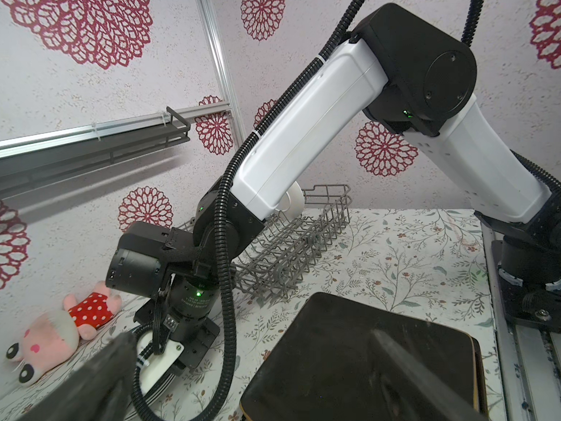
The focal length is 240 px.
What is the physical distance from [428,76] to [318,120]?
0.363 ft

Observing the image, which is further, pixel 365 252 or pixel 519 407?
pixel 365 252

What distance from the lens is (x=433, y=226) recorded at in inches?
25.18

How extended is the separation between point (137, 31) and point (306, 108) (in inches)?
28.24

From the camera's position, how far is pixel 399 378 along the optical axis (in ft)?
0.267

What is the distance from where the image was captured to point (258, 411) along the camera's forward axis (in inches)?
10.80

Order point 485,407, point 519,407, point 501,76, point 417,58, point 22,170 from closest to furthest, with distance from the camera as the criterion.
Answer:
1. point 417,58
2. point 485,407
3. point 519,407
4. point 22,170
5. point 501,76

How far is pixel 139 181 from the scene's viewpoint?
0.677 meters

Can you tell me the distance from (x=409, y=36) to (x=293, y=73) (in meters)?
0.625

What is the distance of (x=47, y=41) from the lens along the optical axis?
0.488 metres

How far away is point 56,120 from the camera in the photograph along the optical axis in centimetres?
50.9

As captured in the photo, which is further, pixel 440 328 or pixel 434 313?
pixel 434 313

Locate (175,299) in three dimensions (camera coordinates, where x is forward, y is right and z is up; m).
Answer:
(0.268, -0.122, -0.096)

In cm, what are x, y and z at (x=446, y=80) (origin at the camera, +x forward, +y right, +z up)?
(25.3, 15.9, 11.8)

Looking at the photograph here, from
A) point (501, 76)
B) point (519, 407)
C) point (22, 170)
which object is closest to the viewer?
point (519, 407)

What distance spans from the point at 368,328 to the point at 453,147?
236mm

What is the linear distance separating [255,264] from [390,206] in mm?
478

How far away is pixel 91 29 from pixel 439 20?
0.834 meters

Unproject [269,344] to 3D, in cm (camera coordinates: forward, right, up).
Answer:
(41.7, -2.2, -21.4)

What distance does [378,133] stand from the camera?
2.458ft

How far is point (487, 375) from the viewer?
0.324 metres

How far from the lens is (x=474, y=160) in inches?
12.40

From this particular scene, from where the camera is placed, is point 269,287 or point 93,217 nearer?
point 269,287
